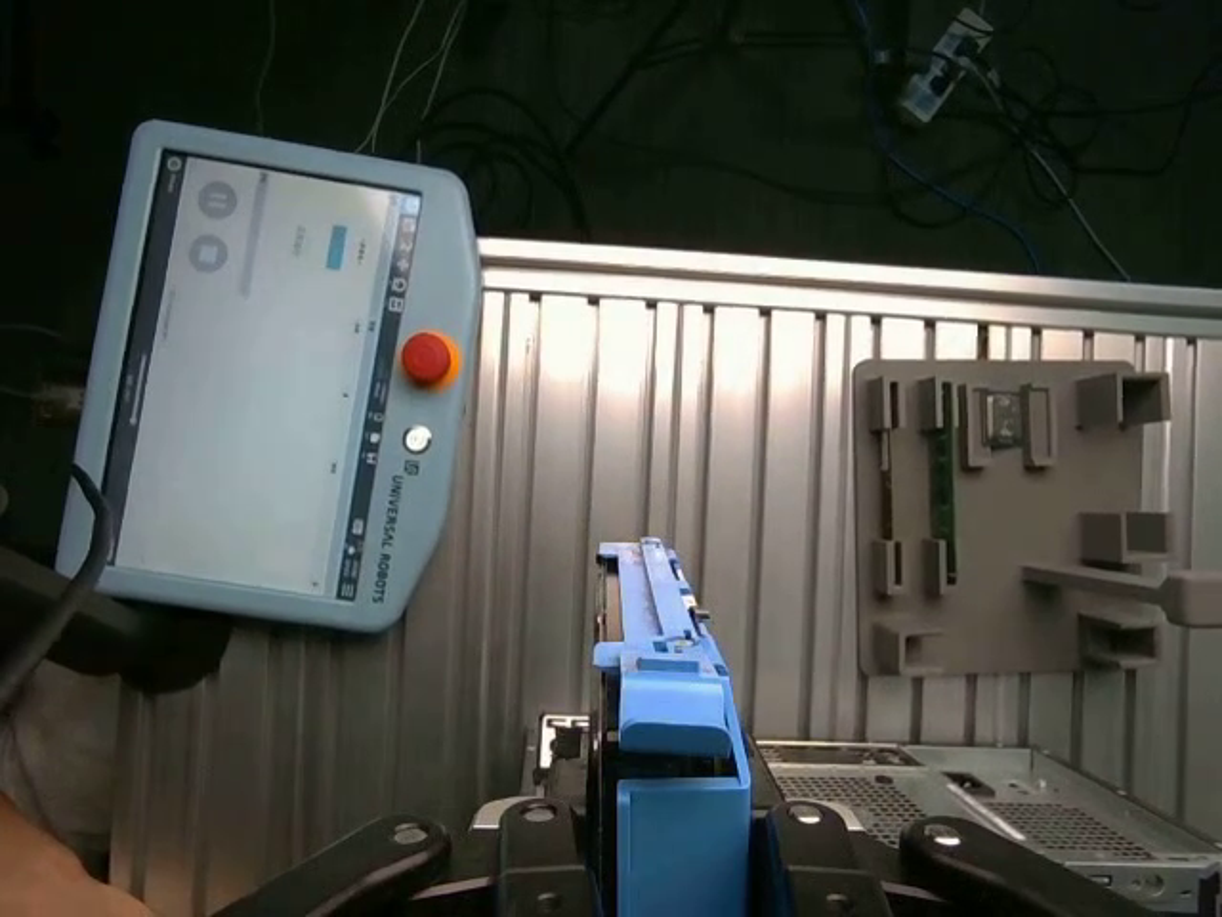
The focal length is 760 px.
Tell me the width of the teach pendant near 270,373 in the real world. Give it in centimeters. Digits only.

22.7

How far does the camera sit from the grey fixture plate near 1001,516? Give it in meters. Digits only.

0.521

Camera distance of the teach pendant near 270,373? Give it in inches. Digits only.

18.5

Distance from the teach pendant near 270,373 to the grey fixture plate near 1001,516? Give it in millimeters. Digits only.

496

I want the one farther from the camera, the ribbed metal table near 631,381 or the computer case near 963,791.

ribbed metal table

